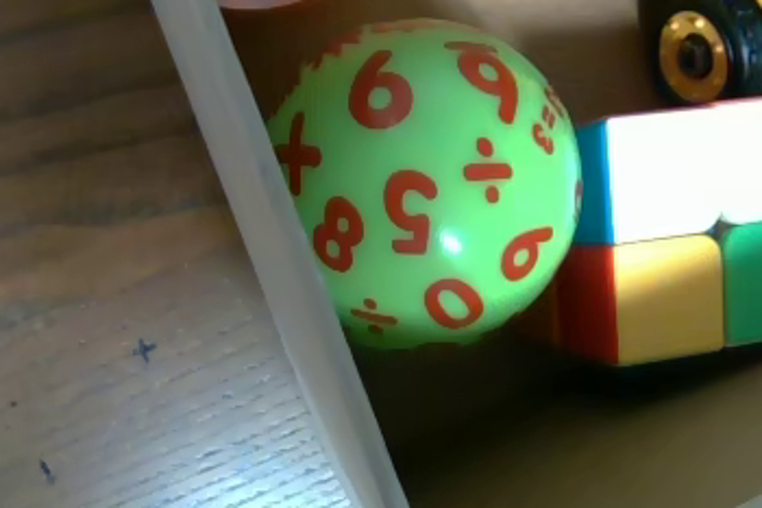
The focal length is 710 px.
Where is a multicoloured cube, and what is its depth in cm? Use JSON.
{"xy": [691, 275], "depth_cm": 14.3}
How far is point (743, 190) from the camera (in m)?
0.14
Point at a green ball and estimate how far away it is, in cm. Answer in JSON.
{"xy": [419, 129], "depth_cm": 11.9}
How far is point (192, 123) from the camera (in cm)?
17.3
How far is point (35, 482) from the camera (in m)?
0.17
